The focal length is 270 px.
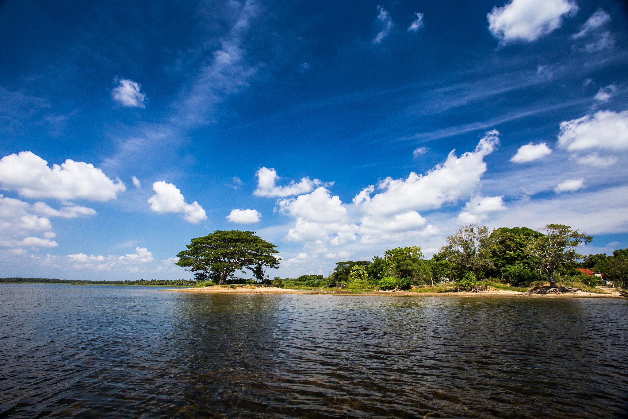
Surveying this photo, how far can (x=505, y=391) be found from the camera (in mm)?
8742

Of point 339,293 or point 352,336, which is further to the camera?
point 339,293

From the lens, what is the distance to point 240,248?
79.2 m

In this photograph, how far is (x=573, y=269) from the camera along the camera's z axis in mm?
74500

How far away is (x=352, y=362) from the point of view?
38.2ft

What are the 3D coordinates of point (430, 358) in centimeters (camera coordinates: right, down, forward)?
(532, 680, 1224)

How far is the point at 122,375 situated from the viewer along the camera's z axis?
1023 cm

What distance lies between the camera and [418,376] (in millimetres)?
10070

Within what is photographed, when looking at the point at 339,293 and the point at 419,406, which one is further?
the point at 339,293

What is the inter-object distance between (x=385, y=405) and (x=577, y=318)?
2632 centimetres

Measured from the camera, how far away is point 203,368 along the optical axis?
36.0 ft

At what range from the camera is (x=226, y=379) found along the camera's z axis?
32.1ft

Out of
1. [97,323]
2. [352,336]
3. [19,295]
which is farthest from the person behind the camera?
[19,295]

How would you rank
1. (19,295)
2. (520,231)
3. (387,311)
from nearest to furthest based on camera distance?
(387,311) < (19,295) < (520,231)

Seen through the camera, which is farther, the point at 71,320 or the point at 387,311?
the point at 387,311

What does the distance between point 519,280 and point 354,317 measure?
58.0m

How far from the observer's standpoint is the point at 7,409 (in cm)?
746

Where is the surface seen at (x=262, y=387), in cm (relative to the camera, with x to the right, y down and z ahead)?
(-174, 601, 909)

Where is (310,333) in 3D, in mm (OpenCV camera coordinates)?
(-212, 8196, 17719)

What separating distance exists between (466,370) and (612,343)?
11.4 meters

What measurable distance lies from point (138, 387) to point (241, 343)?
646cm

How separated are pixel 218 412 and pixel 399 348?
9.83 metres

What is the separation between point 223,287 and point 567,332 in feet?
243
